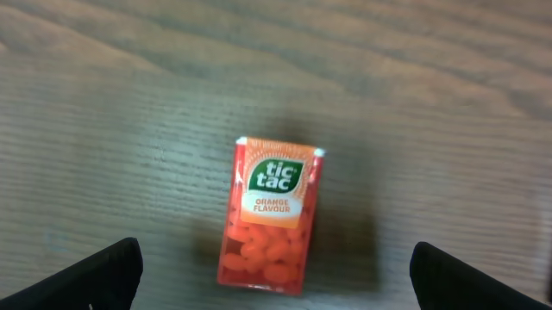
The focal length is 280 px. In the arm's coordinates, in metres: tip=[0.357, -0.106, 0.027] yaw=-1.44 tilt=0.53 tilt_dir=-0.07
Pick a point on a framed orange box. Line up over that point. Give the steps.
Framed orange box: pixel (272, 214)
Where the gripper would land: (268, 244)
Offset right in the image ≈ 0.002 m
Offset up in the image ≈ 0.013 m
Image right, in the arm's axes = (cos(yaw), sin(yaw)) = (cos(-1.44), sin(-1.44)) = (0.130, -0.991)
Image up, in the arm's axes = (-sin(yaw), cos(yaw)) = (0.991, 0.130)
Move = offset right × image right + offset up × image up = 0.002 × (0.130, -0.991) + 0.013 × (0.991, 0.130) = (0.013, 0.000) m
Goal = tip + move = (0.357, -0.106) + (0.013, 0.000) = (0.370, -0.106) m
Length of the move = √(0.013² + 0.000²) = 0.013 m
Already lined up (within 0.02 m)? 0.013 < 0.02, so yes
